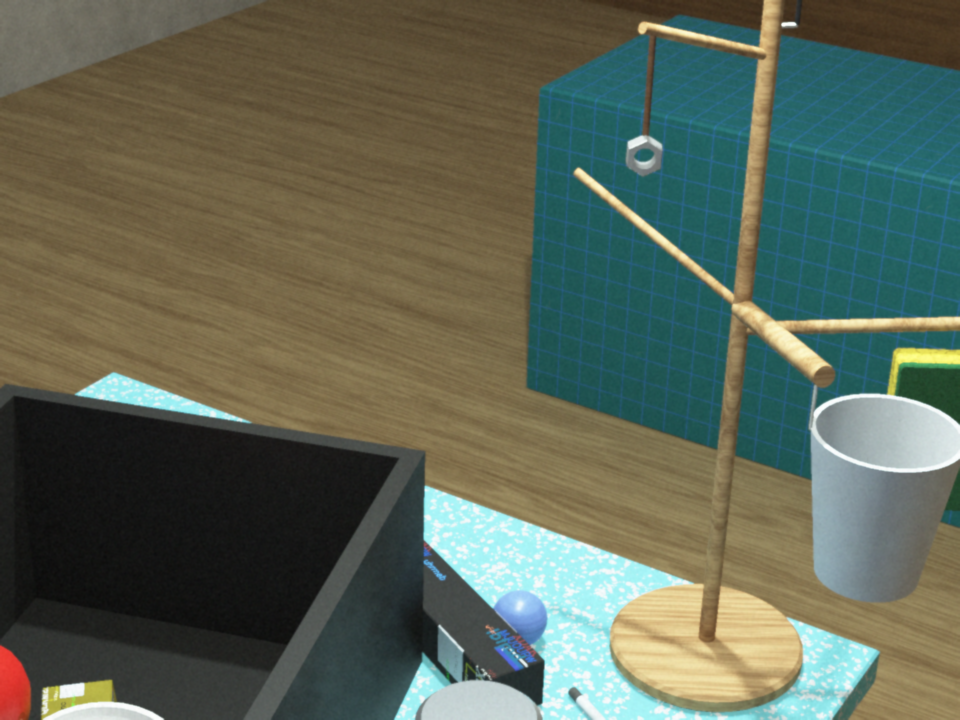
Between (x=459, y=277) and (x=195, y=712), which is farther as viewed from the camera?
(x=459, y=277)

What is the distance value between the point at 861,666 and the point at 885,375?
4.462ft

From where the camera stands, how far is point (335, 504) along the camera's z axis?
1.175 meters

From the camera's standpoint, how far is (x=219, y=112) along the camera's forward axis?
4.038m

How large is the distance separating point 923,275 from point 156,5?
8.415ft

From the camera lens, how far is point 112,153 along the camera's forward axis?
3798 mm

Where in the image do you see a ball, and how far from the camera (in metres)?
(523, 614), 1.228 metres

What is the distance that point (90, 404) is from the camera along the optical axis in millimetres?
1196

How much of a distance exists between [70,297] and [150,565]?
2019mm

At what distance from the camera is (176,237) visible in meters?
3.421

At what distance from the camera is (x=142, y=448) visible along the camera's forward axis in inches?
47.08

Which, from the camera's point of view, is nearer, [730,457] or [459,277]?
[730,457]

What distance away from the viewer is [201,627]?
1254 millimetres

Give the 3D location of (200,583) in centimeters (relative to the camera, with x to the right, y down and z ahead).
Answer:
(-19.4, 15.5, 123.6)

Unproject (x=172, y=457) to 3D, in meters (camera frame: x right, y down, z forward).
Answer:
(-0.206, 0.065, 1.193)

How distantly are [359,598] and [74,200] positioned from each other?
2.667m

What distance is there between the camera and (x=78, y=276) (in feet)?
10.683

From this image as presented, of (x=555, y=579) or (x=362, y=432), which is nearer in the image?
(x=555, y=579)

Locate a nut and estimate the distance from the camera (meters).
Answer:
(646,166), 1.017 meters
